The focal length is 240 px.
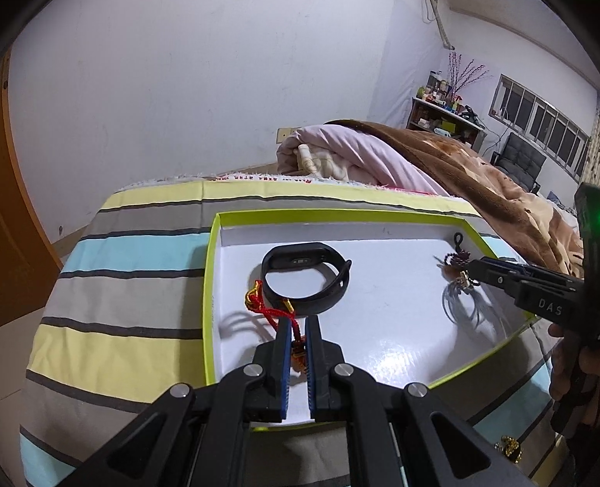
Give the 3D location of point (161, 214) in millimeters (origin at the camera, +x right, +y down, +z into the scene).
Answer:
(-144, -32, 217)

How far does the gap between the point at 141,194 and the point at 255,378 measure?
0.887 ft

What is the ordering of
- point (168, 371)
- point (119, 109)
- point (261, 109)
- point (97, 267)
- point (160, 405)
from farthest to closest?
1. point (261, 109)
2. point (119, 109)
3. point (97, 267)
4. point (168, 371)
5. point (160, 405)

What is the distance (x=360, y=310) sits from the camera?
165 mm

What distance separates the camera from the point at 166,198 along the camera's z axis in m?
0.238

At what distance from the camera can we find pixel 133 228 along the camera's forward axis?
7.70 inches

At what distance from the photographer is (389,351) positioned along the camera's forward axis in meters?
0.141

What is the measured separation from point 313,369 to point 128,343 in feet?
0.408

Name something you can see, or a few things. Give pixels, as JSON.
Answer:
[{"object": "red cord", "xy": [267, 311]}]

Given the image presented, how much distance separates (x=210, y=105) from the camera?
0.898 metres

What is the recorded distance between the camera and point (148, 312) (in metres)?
0.137

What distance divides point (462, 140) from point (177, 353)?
254.2cm

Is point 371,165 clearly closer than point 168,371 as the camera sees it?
No

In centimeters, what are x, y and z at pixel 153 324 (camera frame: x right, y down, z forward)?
(-9.9, 5.2, 13.1)

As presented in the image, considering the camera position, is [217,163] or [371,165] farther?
[217,163]

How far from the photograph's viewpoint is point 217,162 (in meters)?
1.113

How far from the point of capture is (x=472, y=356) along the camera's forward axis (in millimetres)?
140

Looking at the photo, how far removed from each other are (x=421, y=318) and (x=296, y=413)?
0.395 ft
